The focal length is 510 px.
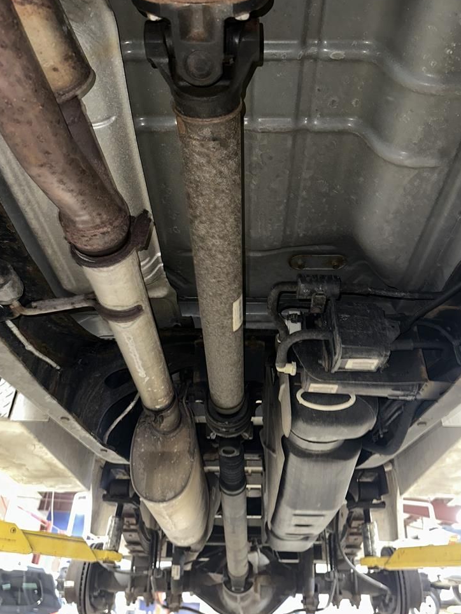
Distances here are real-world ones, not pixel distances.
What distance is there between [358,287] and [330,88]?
47 cm

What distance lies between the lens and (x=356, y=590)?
85.6 inches

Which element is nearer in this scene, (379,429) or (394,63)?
(394,63)

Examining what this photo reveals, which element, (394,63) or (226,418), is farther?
(226,418)

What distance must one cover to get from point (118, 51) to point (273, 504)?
48.4 inches

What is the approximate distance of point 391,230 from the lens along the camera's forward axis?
92 cm

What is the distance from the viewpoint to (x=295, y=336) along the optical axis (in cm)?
96

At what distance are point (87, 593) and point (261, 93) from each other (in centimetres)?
221

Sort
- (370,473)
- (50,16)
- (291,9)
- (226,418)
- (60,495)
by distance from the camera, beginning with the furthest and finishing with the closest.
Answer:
(60,495) → (370,473) → (226,418) → (291,9) → (50,16)

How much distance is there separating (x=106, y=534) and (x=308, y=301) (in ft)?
4.97

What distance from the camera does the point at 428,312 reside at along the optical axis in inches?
39.7

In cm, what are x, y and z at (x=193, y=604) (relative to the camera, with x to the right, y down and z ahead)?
(-40, 319, 561)

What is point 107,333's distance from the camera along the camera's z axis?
1.24 meters

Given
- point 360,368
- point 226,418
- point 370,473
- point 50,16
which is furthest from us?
point 370,473

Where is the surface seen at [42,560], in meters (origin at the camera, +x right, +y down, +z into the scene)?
(-2.15, 2.90, 5.98)

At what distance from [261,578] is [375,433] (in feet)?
4.58

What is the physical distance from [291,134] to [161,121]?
21 cm

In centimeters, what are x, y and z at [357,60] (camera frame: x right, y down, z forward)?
(18, -35, 72)

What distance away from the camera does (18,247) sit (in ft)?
2.86

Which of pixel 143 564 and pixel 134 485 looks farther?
pixel 143 564

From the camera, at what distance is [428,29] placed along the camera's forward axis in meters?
0.64

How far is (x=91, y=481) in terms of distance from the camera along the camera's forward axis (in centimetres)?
182

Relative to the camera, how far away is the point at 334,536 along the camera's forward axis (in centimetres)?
208
